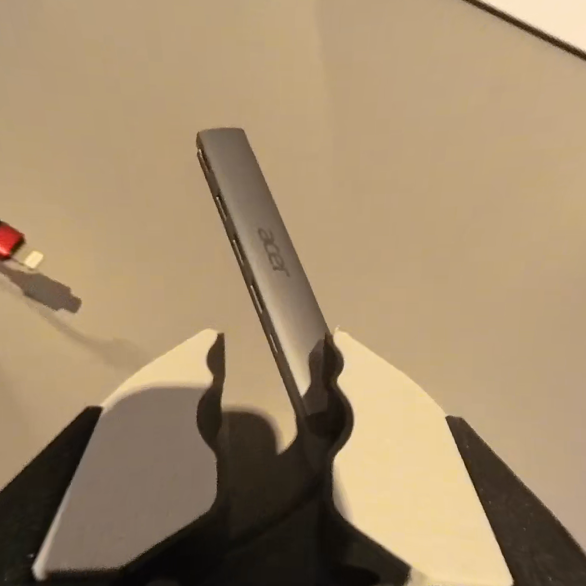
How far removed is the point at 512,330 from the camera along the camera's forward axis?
0.165 metres

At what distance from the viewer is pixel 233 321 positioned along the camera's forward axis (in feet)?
0.539

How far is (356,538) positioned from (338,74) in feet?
0.686

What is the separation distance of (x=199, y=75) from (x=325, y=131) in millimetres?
67

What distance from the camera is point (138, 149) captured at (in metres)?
0.199

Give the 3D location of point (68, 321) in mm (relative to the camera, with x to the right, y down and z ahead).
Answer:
(-88, 12, 162)

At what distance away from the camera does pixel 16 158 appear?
196 mm

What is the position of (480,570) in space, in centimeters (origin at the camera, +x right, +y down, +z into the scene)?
(2.7, 4.0, 5.7)

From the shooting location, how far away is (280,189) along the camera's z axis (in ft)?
0.627

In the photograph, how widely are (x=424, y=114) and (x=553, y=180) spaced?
0.062 meters

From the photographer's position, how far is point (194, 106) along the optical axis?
0.210 m

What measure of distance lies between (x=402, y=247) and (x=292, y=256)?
0.150 ft

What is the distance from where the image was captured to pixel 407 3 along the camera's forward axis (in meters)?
0.240

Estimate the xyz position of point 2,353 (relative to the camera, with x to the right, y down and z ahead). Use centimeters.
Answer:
(-11.2, 2.4, 15.6)

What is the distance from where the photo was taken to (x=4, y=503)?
0.063 m

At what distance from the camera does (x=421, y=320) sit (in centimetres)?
16.6
